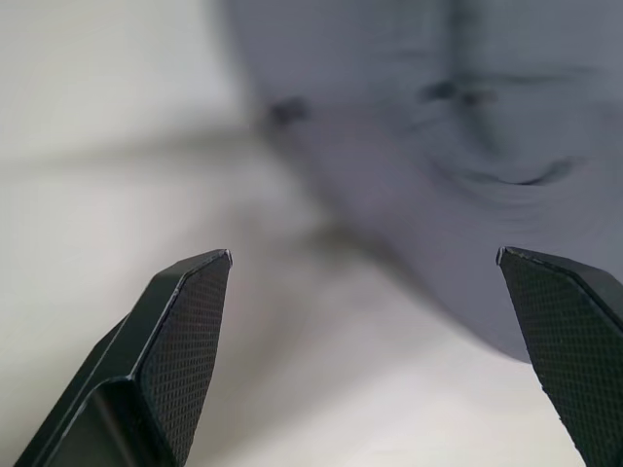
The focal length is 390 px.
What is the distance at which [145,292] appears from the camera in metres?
0.07

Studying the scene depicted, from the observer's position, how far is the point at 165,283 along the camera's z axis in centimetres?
7.3

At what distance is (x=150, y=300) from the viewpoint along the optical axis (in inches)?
2.73

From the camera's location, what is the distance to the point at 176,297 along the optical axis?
70 mm

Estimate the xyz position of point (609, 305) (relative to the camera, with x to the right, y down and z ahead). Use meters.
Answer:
(0.052, 0.012, 0.065)

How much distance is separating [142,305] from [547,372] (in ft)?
0.28

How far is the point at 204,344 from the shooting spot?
82 mm

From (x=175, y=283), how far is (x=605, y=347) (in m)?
0.08

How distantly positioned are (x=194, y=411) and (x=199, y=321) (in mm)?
17

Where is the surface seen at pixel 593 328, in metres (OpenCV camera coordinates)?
(0.051, 0.017, 0.067)

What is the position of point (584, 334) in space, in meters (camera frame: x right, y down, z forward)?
(0.051, 0.019, 0.070)

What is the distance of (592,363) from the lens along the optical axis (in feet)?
0.22

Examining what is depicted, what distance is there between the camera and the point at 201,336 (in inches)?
3.12

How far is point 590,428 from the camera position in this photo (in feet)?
0.23

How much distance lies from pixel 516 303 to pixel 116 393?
8.9 cm

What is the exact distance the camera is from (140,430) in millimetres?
60
